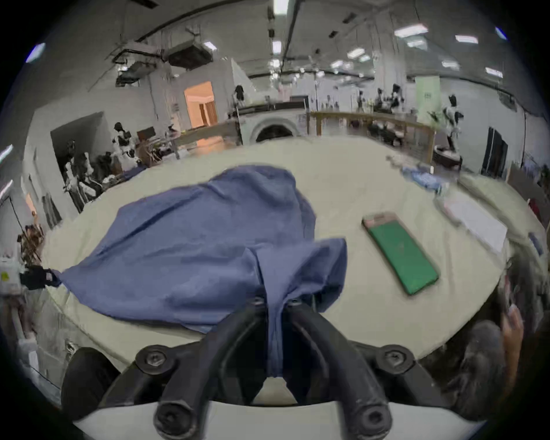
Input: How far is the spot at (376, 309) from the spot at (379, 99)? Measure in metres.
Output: About 5.804 metres.
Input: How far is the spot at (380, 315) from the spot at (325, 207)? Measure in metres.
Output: About 0.230 metres.
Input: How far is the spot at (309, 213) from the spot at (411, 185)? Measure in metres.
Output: About 0.373 metres.
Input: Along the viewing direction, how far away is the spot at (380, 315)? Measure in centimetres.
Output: About 15.1 centimetres.
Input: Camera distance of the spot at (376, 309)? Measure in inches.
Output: About 6.2 inches.
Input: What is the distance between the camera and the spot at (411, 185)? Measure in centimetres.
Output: About 38.3 centimetres.
